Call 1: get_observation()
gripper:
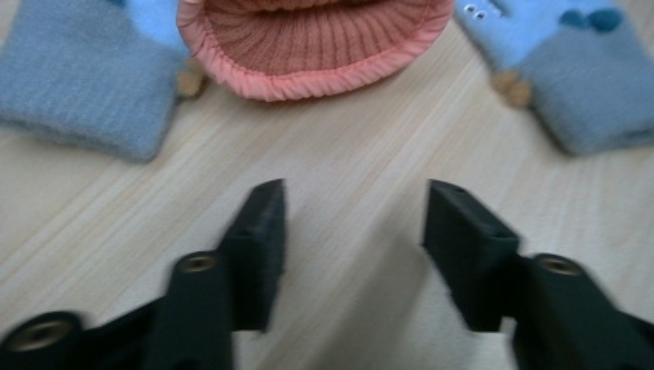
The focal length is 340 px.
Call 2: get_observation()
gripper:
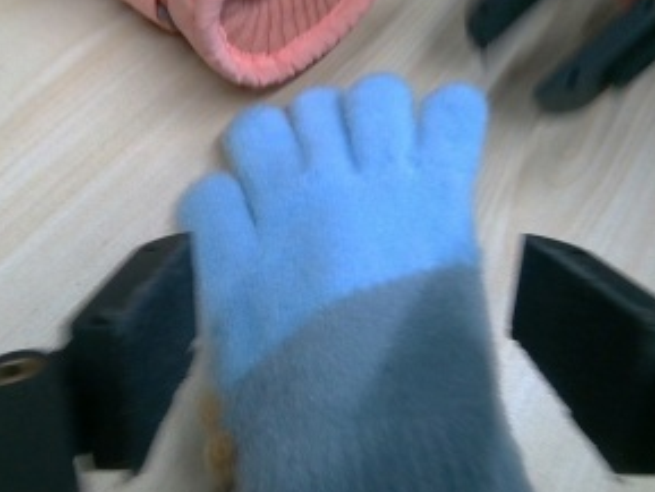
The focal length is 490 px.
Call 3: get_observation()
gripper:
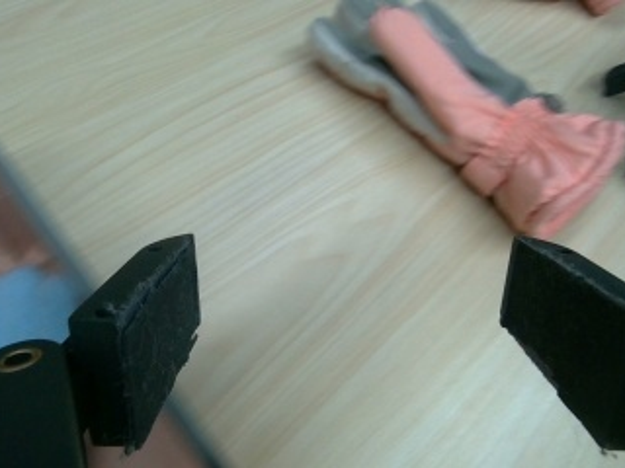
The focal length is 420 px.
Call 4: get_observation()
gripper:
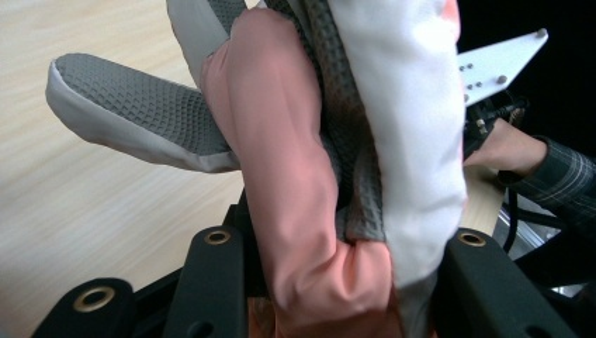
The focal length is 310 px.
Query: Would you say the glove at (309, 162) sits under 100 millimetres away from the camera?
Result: yes
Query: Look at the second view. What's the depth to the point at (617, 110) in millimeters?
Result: approx. 195 millimetres
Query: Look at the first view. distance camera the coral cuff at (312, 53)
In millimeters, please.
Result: approx. 127 millimetres
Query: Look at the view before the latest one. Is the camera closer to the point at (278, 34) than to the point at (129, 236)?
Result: no
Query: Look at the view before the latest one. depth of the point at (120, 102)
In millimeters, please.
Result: approx. 258 millimetres
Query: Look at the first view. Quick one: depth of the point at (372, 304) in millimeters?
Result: approx. 103 millimetres
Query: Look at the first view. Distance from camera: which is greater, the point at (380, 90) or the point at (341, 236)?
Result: the point at (380, 90)
